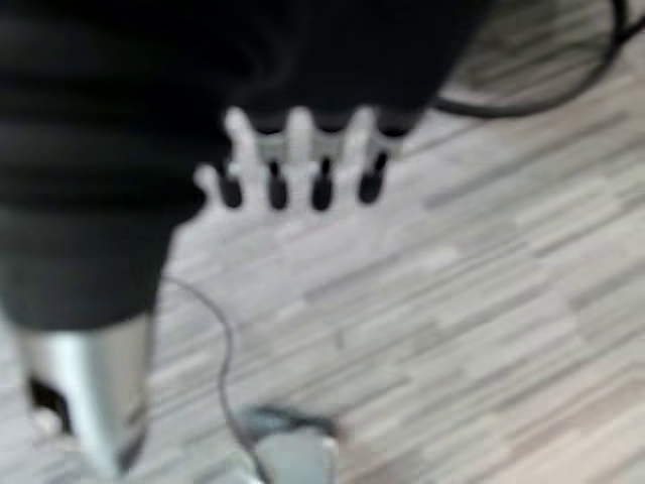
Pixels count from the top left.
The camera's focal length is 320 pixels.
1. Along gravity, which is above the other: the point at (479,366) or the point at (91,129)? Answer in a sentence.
Of the point at (479,366) and the point at (91,129), the point at (91,129) is higher.
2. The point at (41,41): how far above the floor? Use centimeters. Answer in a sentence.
Measured up from the floor, the point at (41,41) is at 53.0 cm.
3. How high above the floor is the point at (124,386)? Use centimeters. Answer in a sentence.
Relative to the floor, the height of the point at (124,386) is 43.3 cm.
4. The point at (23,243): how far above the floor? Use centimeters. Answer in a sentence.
Relative to the floor, the height of the point at (23,243) is 49.6 cm.
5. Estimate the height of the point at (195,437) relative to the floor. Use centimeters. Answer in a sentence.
Measured up from the floor, the point at (195,437) is at 0.0 cm.
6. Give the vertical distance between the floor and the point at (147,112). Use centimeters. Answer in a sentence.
The point at (147,112) is 50.9 cm above the floor.
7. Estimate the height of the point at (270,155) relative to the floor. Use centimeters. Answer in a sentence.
Measured up from the floor, the point at (270,155) is at 46.6 cm.
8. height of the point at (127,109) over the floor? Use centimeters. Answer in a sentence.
The point at (127,109) is 51.2 cm above the floor.
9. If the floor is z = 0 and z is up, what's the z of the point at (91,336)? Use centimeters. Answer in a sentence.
The point at (91,336) is 45.9 cm above the floor.
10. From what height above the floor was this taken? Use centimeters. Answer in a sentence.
The lens's height over the floor is 60.3 cm.
